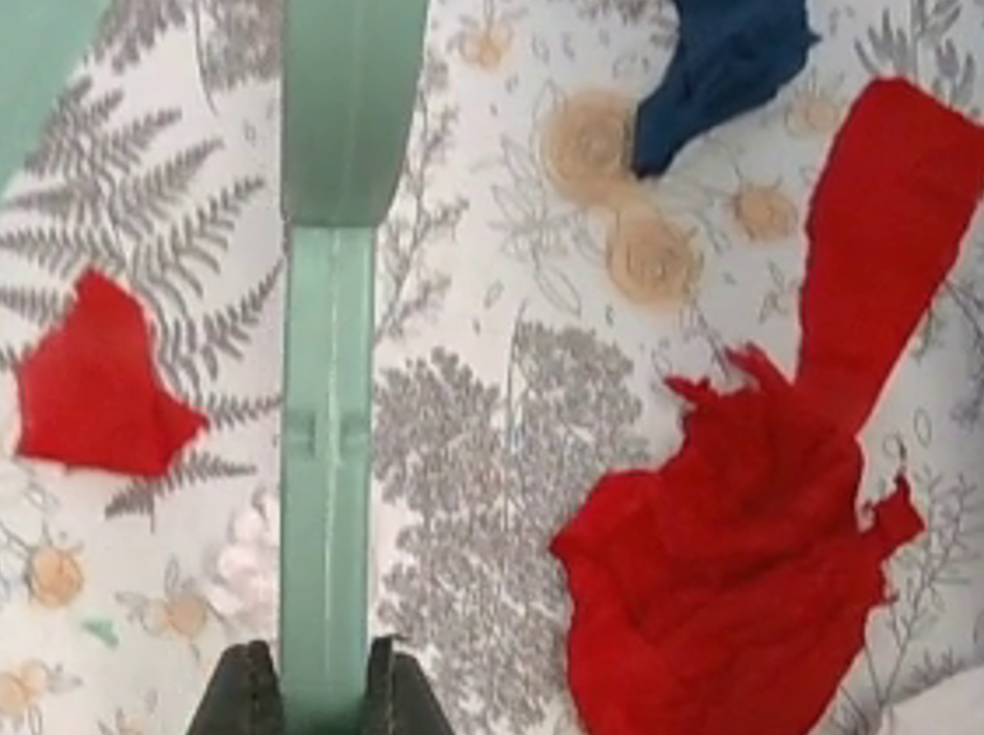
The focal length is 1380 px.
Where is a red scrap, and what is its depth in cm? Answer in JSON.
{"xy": [103, 411], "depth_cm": 43.4}
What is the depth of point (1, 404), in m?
0.442
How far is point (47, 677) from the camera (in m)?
0.426
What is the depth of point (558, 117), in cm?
44.6
